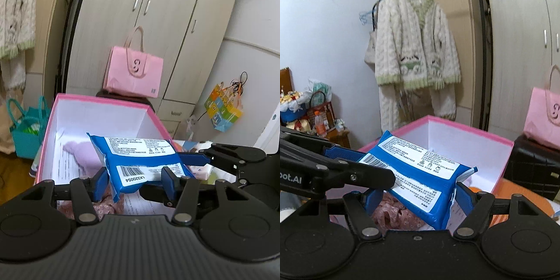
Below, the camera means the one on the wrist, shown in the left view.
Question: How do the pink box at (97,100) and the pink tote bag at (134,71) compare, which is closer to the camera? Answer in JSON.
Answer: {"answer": "pink box"}

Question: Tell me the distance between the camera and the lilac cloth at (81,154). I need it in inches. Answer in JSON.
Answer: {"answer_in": 11.4}

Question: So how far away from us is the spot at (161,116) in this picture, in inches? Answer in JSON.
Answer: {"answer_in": 51.5}

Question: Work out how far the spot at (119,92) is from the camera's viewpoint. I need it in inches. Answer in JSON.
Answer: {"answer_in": 35.7}

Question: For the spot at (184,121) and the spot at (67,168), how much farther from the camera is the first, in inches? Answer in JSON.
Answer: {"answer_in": 42.1}

